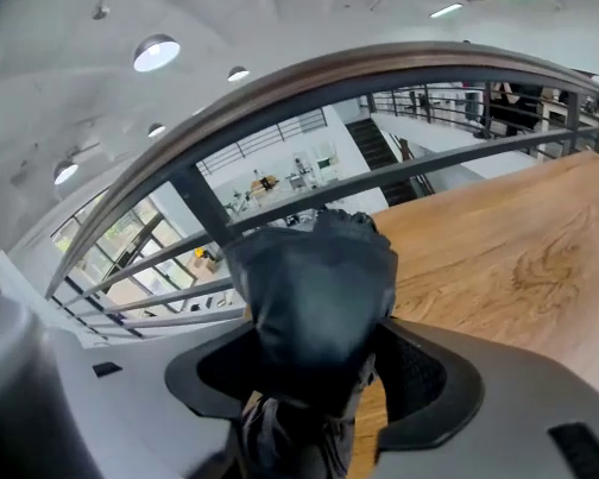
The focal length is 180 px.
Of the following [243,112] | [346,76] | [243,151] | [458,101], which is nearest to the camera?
[346,76]

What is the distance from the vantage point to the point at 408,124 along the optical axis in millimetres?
3061

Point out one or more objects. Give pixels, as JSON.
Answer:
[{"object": "umbrella", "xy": [311, 279]}]

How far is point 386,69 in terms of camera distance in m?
0.19

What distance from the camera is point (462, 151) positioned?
287 mm

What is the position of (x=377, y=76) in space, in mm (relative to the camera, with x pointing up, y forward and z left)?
(254, 202, -112)

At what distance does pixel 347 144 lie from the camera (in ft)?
10.81

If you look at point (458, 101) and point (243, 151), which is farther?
point (243, 151)

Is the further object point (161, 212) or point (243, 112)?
point (161, 212)

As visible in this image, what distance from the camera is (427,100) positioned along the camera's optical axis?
2.25m

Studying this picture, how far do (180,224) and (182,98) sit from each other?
14.242ft

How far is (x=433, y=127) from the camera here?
2.38 meters

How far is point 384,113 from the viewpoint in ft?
13.43

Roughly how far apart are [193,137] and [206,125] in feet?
0.11

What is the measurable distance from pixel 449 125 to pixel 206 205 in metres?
3.79

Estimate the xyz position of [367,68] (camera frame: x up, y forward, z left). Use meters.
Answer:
(0.262, 0.196, -0.095)

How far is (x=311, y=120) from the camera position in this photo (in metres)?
5.45

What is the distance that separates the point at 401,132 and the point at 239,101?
477.2 centimetres
